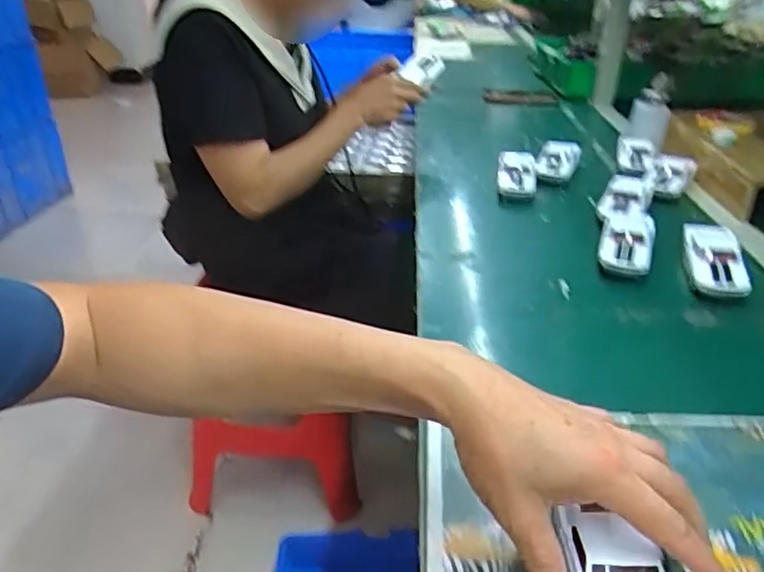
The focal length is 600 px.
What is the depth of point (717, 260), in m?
0.63
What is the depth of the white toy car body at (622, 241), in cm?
69.5
